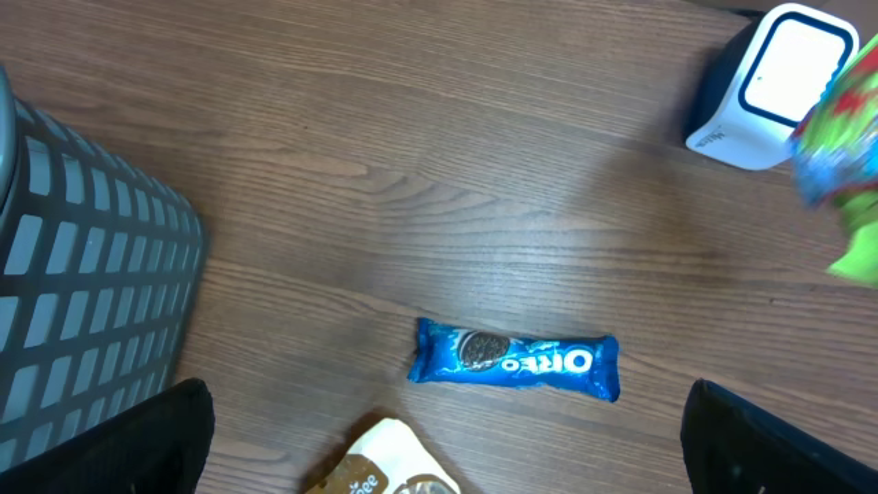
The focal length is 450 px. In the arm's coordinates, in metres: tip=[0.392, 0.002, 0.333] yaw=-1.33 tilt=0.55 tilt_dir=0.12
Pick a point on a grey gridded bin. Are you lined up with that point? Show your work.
Grey gridded bin: at (102, 232)
Going straight down, the gripper lands at: (414, 313)
Error right in the image ~ -0.171 m
Error up in the image ~ 0.052 m
Image right, in the arm's axes = (cos(yaw), sin(yaw)) = (cos(-1.33), sin(-1.33)) = (0.238, -0.971)
Image up, in the arm's axes = (-sin(yaw), cos(yaw)) = (0.971, 0.238)
Move = error right * image right + error up * image up = -0.171 * (0.238, -0.971) + 0.052 * (0.971, 0.238) = (0.010, 0.178) m
Goal = tip + move = (0.392, 0.002) + (0.010, 0.178) = (0.402, 0.180) m
Length of the move = sqrt(0.010**2 + 0.178**2) = 0.178 m
Lined up (within 0.02 m)? 0.178 >= 0.02, so no
